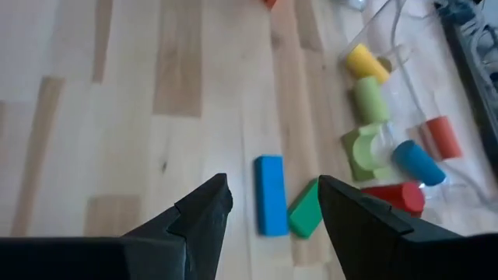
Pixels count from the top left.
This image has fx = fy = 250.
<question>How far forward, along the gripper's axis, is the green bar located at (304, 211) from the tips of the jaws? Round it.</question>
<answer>I'd say 11 cm.</answer>
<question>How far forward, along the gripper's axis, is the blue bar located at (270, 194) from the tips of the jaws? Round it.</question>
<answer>I'd say 11 cm.</answer>
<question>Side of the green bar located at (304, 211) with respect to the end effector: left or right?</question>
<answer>Confirmed: right.</answer>
